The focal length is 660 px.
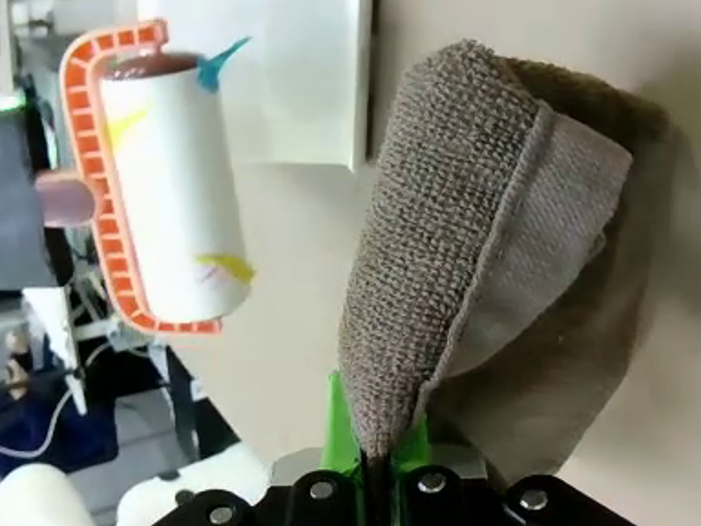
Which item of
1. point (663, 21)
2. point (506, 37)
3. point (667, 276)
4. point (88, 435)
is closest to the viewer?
point (663, 21)

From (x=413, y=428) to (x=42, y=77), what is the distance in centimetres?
207.9

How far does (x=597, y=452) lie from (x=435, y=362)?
0.577ft

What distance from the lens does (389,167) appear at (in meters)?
0.117

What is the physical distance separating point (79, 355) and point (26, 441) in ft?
1.853

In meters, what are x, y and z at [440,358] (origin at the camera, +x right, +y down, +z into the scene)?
(0.016, 0.017, 0.117)

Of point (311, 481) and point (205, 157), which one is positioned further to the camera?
point (205, 157)

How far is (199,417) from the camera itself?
7.235 ft

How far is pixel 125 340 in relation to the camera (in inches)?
90.17

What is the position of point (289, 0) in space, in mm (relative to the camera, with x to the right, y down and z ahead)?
(-30, -126, 304)

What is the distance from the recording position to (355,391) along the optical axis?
0.122 m

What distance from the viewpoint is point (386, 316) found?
0.117m

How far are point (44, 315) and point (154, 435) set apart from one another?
5.609 feet

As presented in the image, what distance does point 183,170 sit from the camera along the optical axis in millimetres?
249

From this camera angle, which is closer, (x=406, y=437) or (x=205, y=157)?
(x=406, y=437)

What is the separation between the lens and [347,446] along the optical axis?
0.398ft

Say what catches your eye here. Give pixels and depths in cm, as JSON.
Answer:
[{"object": "brown cloth", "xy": [488, 256], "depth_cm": 11.3}]

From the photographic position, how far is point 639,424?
0.235 m
